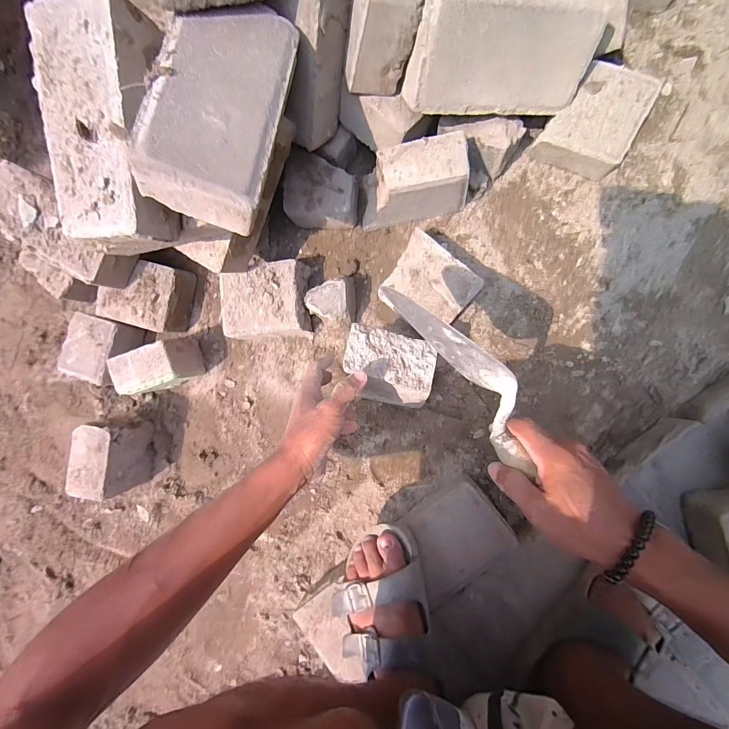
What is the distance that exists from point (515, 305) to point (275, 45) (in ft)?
1.386

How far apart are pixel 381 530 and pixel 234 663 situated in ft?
1.198

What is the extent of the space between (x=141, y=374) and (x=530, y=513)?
1.797ft

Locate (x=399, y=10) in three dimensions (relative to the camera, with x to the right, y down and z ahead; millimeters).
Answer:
(35, -353, 346)

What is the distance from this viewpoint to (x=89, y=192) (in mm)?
343

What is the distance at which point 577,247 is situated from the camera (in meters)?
0.501

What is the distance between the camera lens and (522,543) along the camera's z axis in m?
0.442

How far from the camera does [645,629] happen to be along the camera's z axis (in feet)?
1.239

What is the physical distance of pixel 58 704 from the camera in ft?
0.709

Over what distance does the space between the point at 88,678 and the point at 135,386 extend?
1.283 ft

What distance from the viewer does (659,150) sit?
481 millimetres

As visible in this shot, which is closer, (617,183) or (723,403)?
(723,403)

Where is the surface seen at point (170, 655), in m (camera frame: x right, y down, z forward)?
(-0.328, 0.492, 0.586)

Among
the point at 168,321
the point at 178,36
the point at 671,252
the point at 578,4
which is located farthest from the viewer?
the point at 168,321

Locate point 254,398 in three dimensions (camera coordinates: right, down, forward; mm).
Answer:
(-187, 58, 590)

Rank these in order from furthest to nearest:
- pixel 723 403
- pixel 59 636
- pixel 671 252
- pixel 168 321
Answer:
pixel 168 321, pixel 671 252, pixel 723 403, pixel 59 636

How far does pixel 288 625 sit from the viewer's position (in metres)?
0.549

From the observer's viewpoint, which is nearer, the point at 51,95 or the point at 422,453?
the point at 51,95

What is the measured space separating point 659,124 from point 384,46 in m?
0.406

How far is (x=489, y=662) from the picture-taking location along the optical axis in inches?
17.62

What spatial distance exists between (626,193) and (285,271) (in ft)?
1.633

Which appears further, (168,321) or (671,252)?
(168,321)

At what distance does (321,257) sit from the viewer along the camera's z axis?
1.854ft
